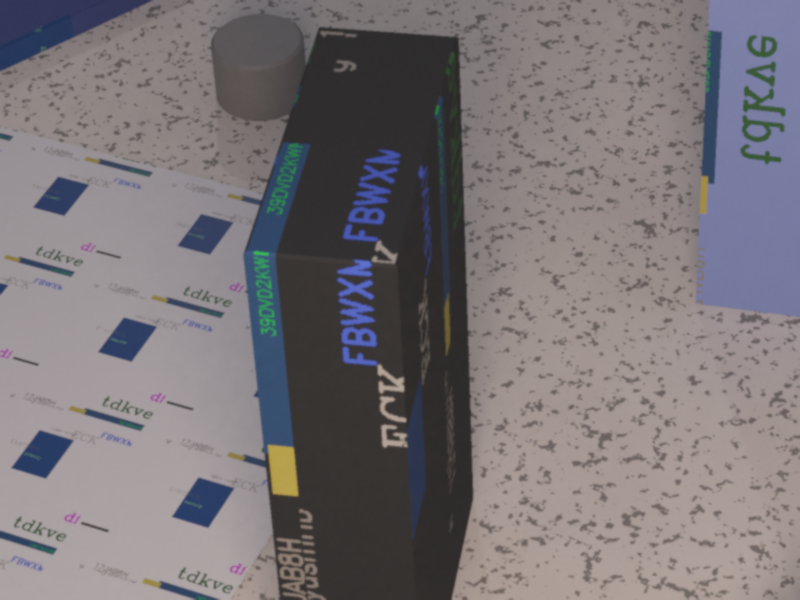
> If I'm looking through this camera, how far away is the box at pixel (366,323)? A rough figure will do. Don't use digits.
Sixty-four centimetres.
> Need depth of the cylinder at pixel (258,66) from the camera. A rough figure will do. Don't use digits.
Ninety-four centimetres.
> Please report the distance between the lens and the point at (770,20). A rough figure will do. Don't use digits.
Seventy-nine centimetres.
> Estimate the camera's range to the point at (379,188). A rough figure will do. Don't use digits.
Sixty-five centimetres.
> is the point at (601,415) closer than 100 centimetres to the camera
Yep.
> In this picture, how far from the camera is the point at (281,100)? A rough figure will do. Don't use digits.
Ninety-five centimetres.
